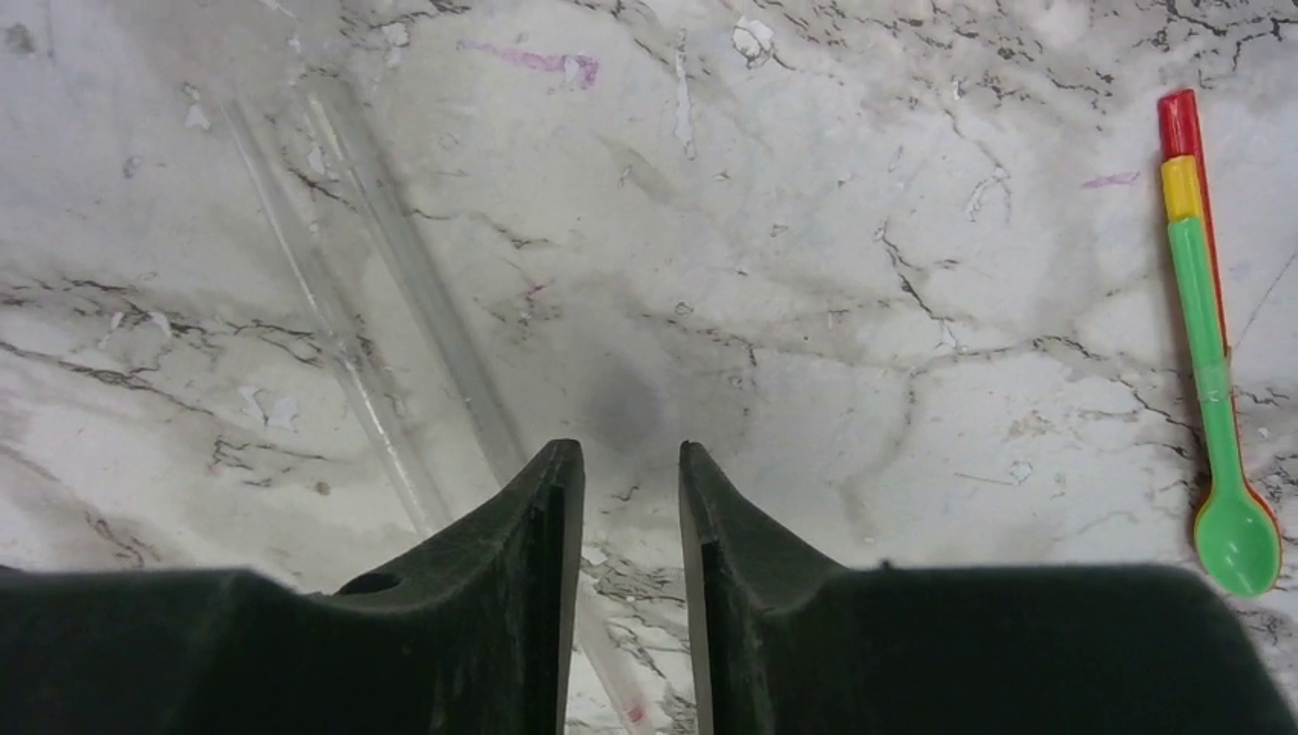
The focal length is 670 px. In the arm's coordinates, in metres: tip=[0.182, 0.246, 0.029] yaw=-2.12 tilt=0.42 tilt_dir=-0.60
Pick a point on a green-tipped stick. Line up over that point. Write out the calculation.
Green-tipped stick: pixel (1217, 368)
Going straight down, the gripper lands at: (630, 416)
Error right in the image ~ 0.137 m
Error up in the image ~ 0.014 m
Image right, in the arm's axes = (cos(yaw), sin(yaw)) = (cos(-2.12), sin(-2.12)) = (-0.522, -0.853)
Image up, in the arm's axes = (-sin(yaw), cos(yaw)) = (0.853, -0.522)
Move = error right * image right + error up * image up = 0.137 * (-0.522, -0.853) + 0.014 * (0.853, -0.522) = (-0.060, -0.124) m
New position = tip + move = (0.182, 0.246) + (-0.060, -0.124) = (0.122, 0.122) m
Length of the move = sqrt((-0.060)**2 + (-0.124)**2) = 0.138 m
Lined up to begin with (within 0.02 m)? 0.138 >= 0.02, so no
